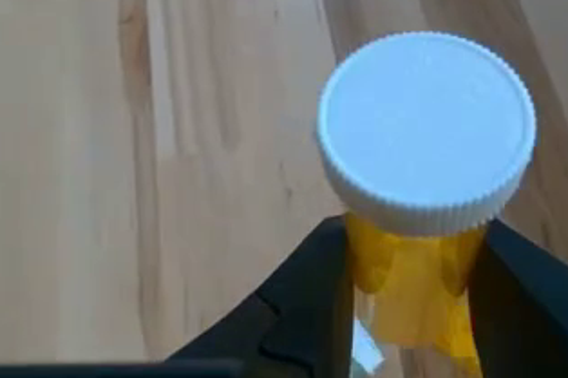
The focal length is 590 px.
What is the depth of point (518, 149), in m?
0.066
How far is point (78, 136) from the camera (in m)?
0.269
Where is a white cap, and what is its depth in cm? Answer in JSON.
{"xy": [427, 123], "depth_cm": 6.9}
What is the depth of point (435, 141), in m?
0.067
